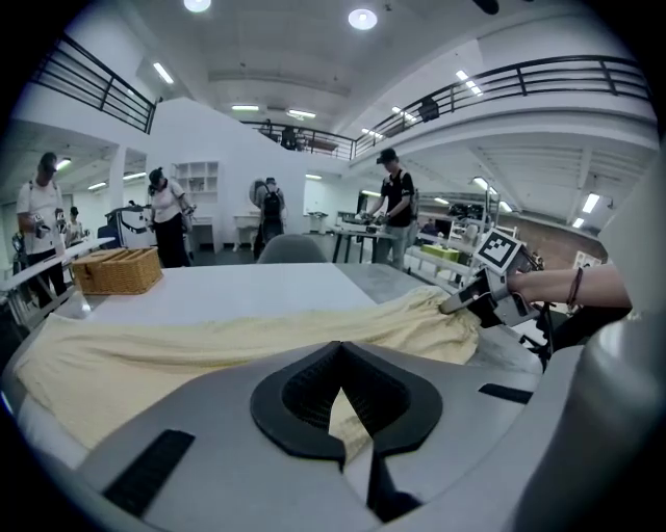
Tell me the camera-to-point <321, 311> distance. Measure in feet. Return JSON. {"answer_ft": 1.0}
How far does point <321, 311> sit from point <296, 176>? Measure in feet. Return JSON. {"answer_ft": 12.8}
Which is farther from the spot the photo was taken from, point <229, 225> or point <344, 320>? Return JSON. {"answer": "point <229, 225>"}
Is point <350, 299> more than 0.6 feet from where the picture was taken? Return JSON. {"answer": true}
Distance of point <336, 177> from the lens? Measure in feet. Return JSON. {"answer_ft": 19.2}
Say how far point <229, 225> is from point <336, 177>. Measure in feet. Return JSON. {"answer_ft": 14.9}
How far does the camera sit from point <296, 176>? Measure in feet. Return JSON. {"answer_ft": 11.1}
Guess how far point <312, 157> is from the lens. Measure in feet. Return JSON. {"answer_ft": 15.0}
